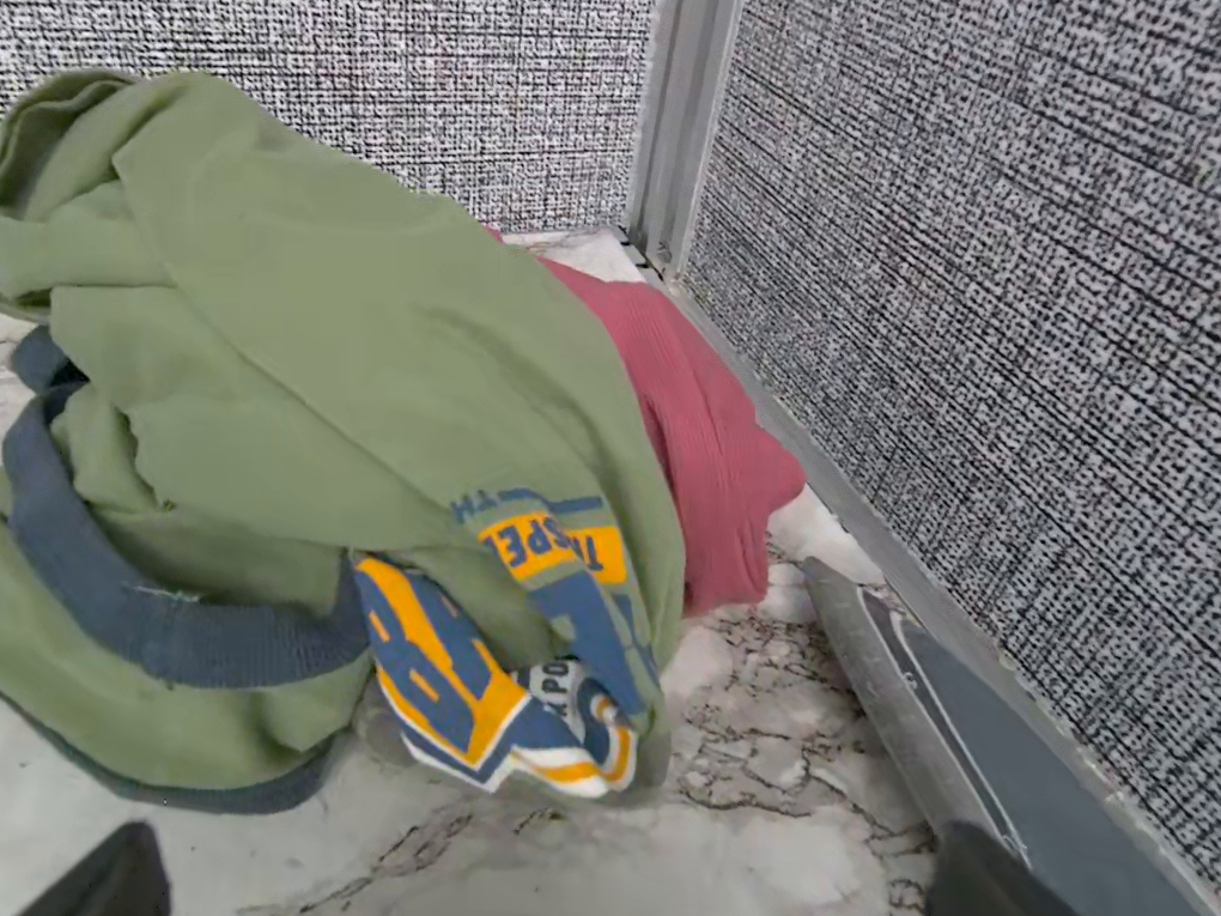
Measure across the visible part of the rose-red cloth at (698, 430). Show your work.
Physical size ≈ 11.4 cm
Endpoints: (639, 284), (765, 592)
Size in pixels = √((765 − 639)² + (592 − 284)²) = 333 px
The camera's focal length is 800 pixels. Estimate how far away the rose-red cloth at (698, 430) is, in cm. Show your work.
Depth = focal length × physical size ÷ size in pixels = 800 × 11.4 ÷ 333 = 27.4 cm
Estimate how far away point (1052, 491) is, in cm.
32.1
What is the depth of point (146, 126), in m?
0.234
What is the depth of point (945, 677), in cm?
25.2
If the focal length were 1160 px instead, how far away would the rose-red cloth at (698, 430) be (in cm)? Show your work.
Depth = focal length × physical size ÷ size in pixels = 1160 × 11.4 ÷ 333 = 39.7 cm
